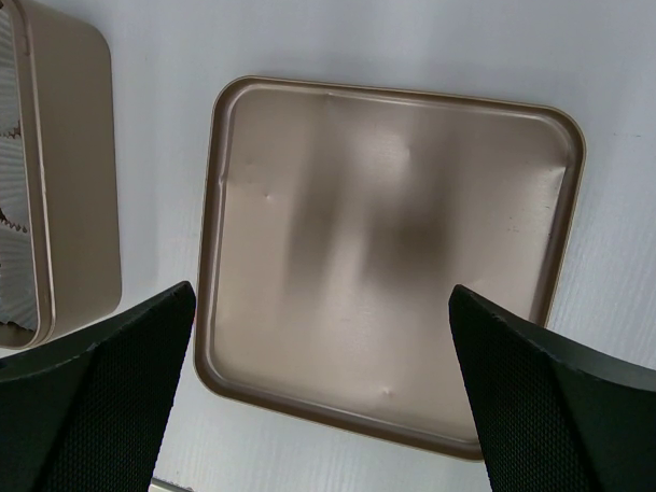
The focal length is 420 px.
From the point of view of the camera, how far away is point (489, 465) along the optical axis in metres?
0.114

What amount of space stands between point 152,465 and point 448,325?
0.520 feet

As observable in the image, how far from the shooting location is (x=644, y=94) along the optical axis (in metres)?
0.189

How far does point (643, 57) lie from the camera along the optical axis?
18.6 cm

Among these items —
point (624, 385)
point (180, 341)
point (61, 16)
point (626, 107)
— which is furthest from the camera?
point (61, 16)

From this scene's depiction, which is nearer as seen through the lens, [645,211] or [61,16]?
[645,211]

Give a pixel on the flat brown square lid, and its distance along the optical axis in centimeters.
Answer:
[391, 180], 21.9 centimeters

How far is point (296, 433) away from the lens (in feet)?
0.848

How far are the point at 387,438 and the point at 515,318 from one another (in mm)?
158

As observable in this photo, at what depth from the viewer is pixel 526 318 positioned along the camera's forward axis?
216 millimetres

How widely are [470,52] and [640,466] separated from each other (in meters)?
0.190

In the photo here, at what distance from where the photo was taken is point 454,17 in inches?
7.92

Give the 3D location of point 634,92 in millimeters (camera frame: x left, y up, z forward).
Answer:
(-140, 70, 189)

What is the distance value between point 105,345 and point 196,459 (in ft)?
0.743

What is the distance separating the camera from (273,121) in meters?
0.228

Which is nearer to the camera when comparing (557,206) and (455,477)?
(557,206)

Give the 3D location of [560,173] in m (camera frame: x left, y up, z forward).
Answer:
(-0.111, 0.035, 0.200)

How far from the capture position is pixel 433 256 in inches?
8.70
